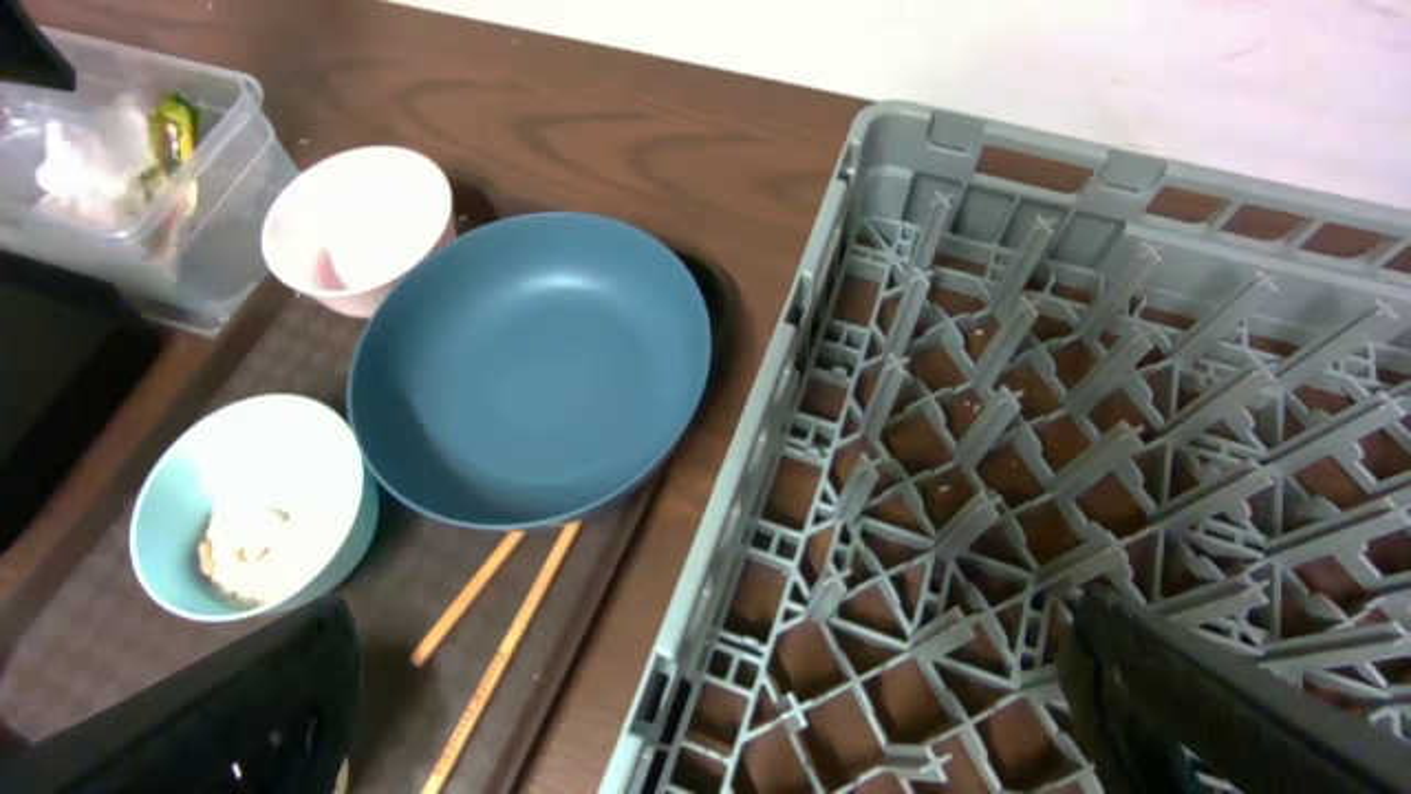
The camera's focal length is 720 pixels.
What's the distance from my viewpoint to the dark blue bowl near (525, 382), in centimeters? 43.7 centimeters
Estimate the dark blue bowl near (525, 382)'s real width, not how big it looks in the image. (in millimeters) 201 millimeters
